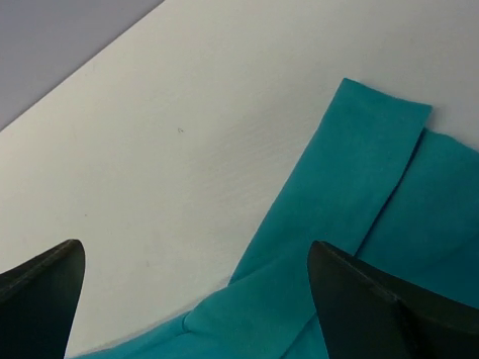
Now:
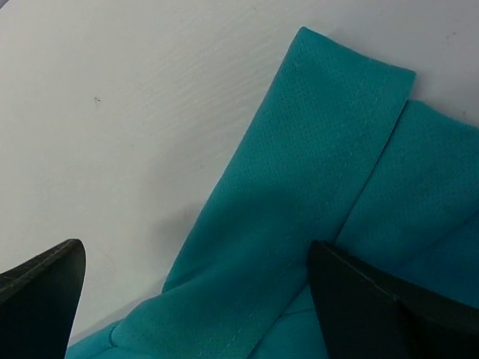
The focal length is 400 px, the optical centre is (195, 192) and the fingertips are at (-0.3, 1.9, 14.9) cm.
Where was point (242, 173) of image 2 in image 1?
[295, 189]
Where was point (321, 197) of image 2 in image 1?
[353, 210]
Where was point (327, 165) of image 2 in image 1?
[360, 183]
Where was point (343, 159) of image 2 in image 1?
[372, 178]
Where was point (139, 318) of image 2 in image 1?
[208, 306]
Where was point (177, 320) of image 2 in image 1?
[238, 307]
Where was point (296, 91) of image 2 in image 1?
[339, 124]
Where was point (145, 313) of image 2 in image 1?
[212, 302]
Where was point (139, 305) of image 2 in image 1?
[209, 296]
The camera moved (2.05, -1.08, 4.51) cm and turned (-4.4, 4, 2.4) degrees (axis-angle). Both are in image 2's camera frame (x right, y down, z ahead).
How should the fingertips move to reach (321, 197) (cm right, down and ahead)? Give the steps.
Match in image 1: (353, 210)
Lens distortion: small
Without the rotation = (353, 210) rotated by (4.4, -4, -2.4) degrees = (322, 173)
Disparity in y = 173 - 197 = -24 px
Pixels from centre = 173 - 192 = -19 px
Depth = (focal length · move down - pixels from centre · move ahead) / disparity = (400 · (-1.08) - (-19) · 4.51) / (-24) = (-432 - (-85.69)) / (-24) = -346.31 / (-24) = 14.4 cm
Right of the camera = (x - centre x) · depth / focal length = (321 - 195) · 14.4 / 400 = 4.5 cm
Down from the camera = (y - centre y) · depth / focal length = (197 - 192) · 14.4 / 400 = 0.2 cm
Offset = (right, down, depth) - fingertips = (4.5, 0.2, 14.4) - (-0.3, 1.9, 14.9) = (4.8, -1.7, -0.5) cm
Between the fingers? maybe
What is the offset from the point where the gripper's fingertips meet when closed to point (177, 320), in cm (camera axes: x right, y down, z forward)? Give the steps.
Match in image 1: (238, 307)
Lens distortion: small
Without the rotation = (238, 307) rotated by (4.4, -4, -2.4) degrees = (213, 273)
Disparity in y = 273 - 320 = -47 px
Pixels from centre = 273 - 192 = 81 px
Depth = (focal length · move down - pixels from centre · move ahead) / disparity = (400 · (-1.08) - 81 · 4.51) / (-47) = (-432 - 365.31) / (-47) = -797.31 / (-47) = 17.0 cm
Right of the camera = (x - centre x) · depth / focal length = (177 - 195) · 17.0 / 400 = -0.8 cm
Down from the camera = (y - centre y) · depth / focal length = (320 - 192) · 17.0 / 400 = 5.4 cm
Offset = (right, down, depth) - fingertips = (-0.8, 5.4, 17.0) - (-0.3, 1.9, 14.9) = (-0.5, 3.5, 2.1) cm
Between the fingers? no
